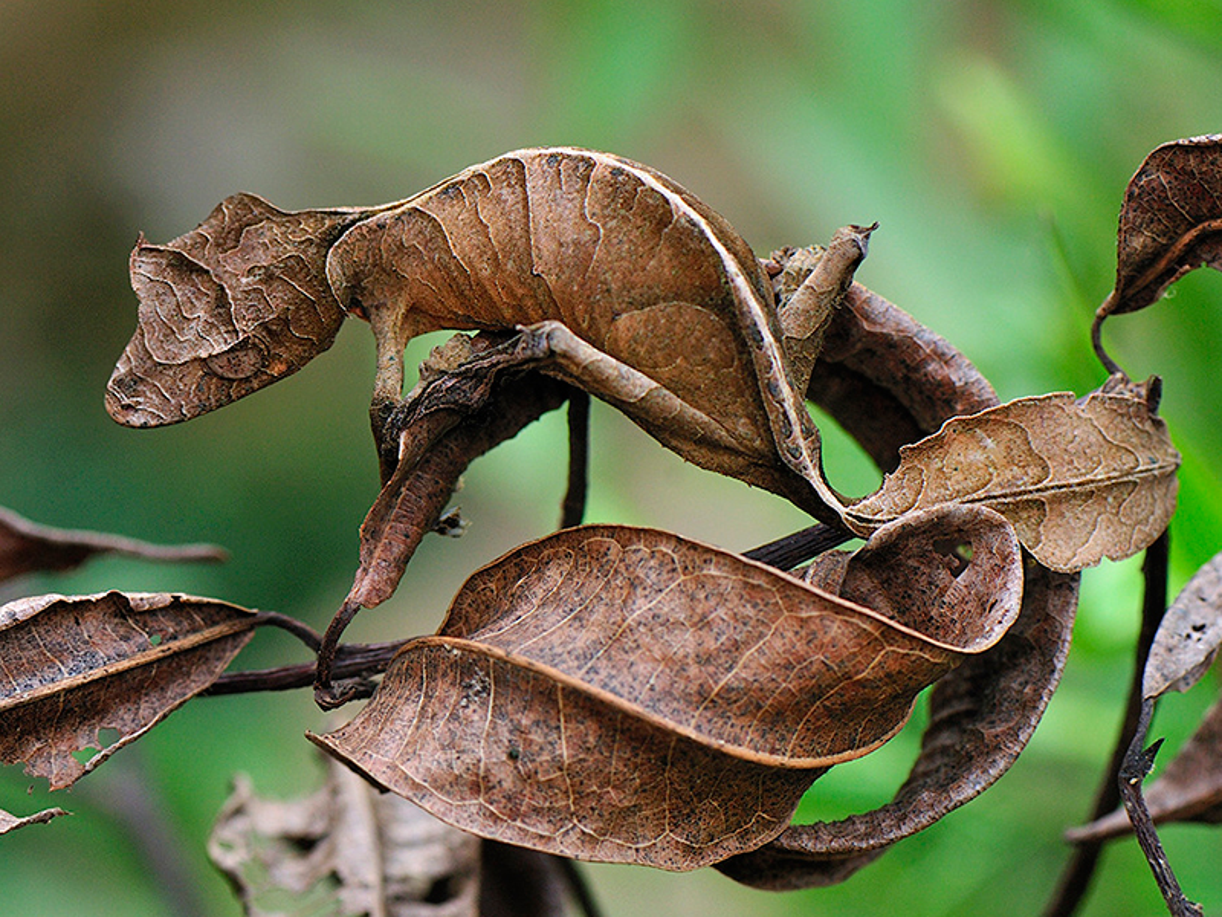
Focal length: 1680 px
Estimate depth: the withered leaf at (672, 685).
Approximately 11.0 cm.
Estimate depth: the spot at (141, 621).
Approximately 12.4 cm.
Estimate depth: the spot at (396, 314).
Approximately 12.8 cm.
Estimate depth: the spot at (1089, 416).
Approximately 12.5 cm.
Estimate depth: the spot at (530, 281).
Approximately 12.0 cm.
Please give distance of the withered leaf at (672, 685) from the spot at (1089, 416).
About 3.9 cm apart.
